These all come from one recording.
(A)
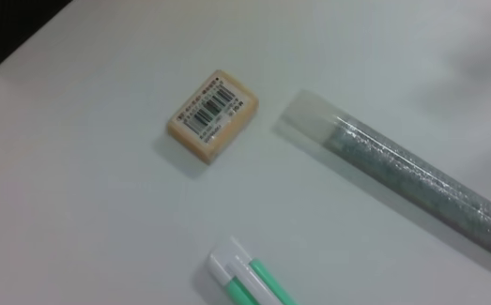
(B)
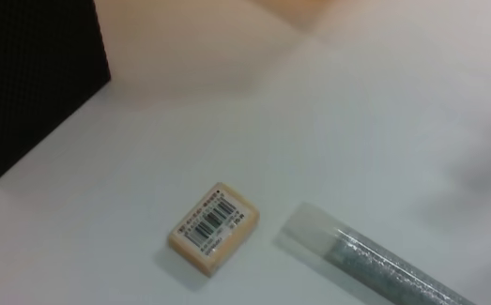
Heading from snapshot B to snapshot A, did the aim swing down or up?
Down
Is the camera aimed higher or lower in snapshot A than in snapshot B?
Lower
